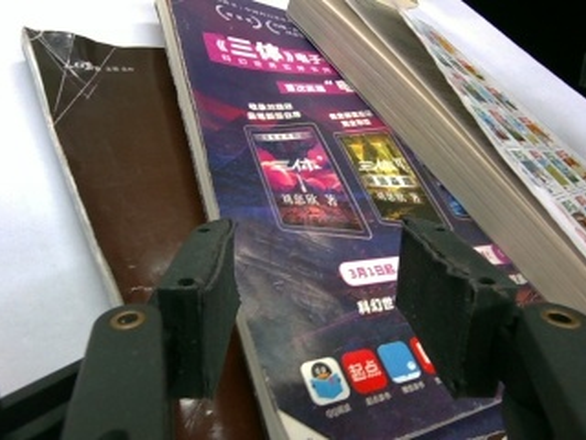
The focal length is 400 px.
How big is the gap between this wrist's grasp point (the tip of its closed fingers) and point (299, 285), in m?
0.030

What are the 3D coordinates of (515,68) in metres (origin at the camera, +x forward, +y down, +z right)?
(0.440, -0.167, 0.245)

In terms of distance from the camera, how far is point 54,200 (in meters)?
0.151

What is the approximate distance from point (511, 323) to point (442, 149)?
6.04 inches

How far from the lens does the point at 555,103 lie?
1.365 feet

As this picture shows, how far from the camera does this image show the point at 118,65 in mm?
201

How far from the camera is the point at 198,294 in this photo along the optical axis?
6.9 cm

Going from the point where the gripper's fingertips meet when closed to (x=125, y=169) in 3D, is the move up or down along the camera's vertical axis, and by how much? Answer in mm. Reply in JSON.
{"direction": "up", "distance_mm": 29}

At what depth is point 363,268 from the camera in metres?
0.155

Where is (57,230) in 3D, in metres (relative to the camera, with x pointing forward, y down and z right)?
(0.144, 0.004, -0.087)

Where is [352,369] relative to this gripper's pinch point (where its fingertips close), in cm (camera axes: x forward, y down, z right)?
(1.0, 3.9, 1.1)

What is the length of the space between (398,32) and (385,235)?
16.2 cm

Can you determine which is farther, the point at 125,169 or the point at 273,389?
the point at 125,169

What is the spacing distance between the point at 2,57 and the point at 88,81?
43mm

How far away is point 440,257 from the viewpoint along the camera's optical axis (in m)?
0.084

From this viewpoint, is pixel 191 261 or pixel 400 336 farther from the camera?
pixel 400 336

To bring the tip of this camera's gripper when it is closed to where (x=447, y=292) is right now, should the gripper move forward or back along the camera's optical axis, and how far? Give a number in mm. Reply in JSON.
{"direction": "back", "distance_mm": 34}

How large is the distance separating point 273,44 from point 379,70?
0.214ft

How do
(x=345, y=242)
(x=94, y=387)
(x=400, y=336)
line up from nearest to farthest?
1. (x=94, y=387)
2. (x=400, y=336)
3. (x=345, y=242)

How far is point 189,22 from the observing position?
0.208m

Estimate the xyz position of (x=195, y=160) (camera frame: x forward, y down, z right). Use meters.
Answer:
(0.162, -0.024, -0.040)

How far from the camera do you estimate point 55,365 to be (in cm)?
11.8

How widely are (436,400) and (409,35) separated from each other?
235mm

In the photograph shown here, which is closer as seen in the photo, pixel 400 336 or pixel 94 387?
pixel 94 387

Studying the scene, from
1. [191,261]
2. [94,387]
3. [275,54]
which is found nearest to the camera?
[94,387]

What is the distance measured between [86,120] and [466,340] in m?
0.171

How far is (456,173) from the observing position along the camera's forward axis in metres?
0.205
